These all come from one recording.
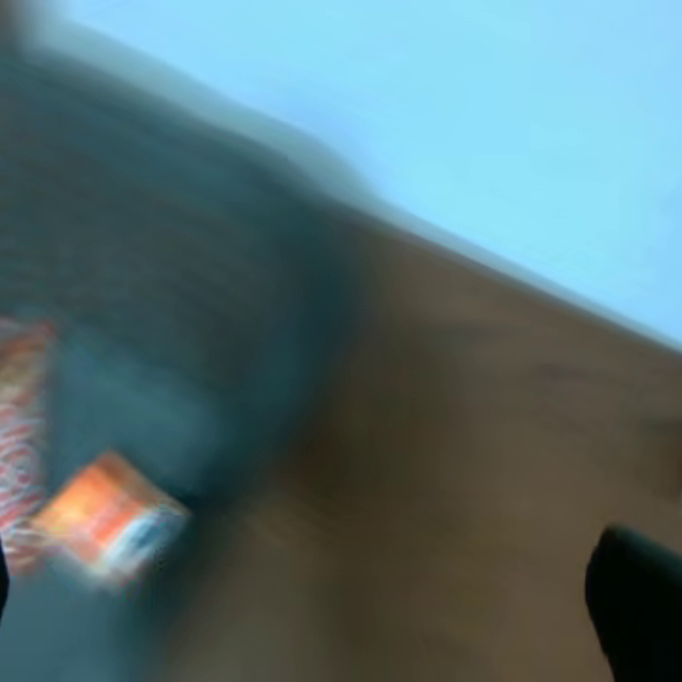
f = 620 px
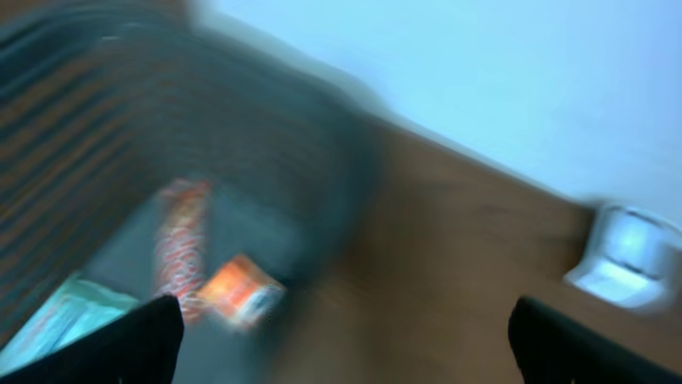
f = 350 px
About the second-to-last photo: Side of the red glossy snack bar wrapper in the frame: left.
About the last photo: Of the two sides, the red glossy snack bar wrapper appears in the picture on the left.
